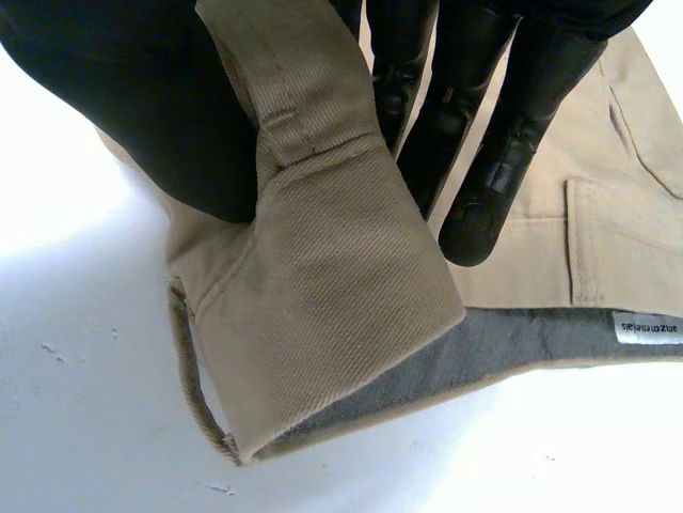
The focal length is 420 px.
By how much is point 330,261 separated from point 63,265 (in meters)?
0.09

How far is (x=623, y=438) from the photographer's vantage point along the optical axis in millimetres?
205

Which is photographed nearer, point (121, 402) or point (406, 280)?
point (406, 280)

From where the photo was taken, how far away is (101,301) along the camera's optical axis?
0.420 feet

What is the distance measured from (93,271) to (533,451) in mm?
185

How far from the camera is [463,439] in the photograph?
0.17 metres

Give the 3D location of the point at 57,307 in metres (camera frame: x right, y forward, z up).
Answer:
(-0.083, 0.123, -0.016)

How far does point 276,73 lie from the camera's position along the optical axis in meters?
0.08

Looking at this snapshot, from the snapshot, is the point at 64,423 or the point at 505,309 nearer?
the point at 64,423

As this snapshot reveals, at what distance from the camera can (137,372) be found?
0.413 feet

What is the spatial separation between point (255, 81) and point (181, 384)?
0.09 meters

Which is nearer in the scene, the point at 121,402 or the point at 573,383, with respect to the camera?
the point at 121,402

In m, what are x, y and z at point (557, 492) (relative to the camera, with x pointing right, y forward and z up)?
(0.093, 0.177, -0.102)

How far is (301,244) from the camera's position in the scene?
3.35 inches

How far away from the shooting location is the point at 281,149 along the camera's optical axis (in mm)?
84

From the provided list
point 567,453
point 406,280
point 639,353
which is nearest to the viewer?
point 406,280

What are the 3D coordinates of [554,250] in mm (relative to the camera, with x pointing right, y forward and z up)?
(112, 216, 1)

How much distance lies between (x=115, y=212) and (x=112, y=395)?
0.190 ft

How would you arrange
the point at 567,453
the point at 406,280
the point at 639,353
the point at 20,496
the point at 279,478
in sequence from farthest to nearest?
the point at 639,353 > the point at 567,453 > the point at 279,478 > the point at 20,496 > the point at 406,280

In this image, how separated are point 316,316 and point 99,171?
101 millimetres

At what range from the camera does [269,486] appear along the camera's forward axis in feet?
0.43

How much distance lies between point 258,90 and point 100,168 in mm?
86

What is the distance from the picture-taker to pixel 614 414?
20.8 cm
